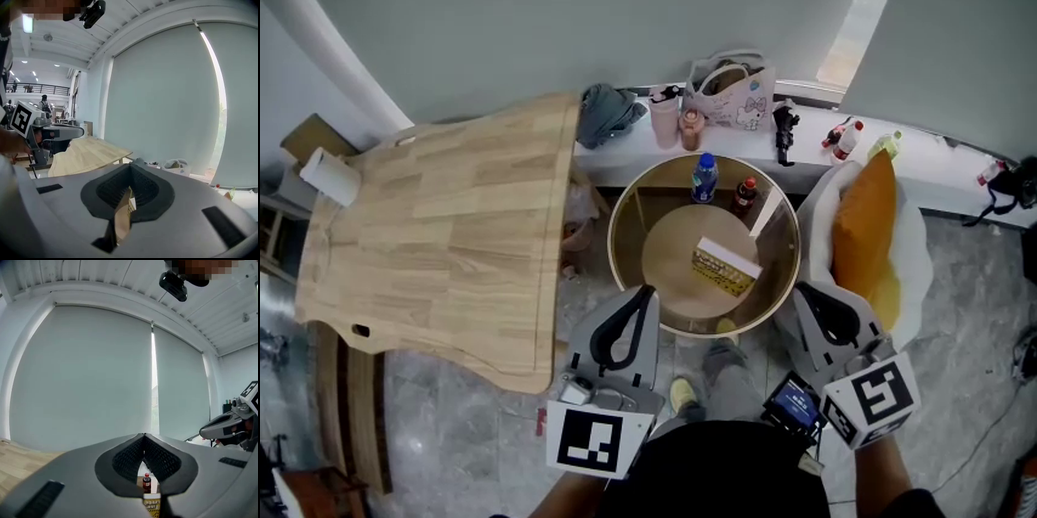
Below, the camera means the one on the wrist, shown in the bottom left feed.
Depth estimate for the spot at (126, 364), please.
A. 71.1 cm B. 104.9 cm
B.
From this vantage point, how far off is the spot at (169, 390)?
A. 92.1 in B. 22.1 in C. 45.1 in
C.
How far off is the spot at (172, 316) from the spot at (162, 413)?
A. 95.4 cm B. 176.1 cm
B.
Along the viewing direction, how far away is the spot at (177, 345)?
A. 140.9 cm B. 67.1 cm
A.
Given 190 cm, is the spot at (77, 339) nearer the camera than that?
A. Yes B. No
A.
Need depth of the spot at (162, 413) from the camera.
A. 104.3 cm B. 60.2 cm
A.
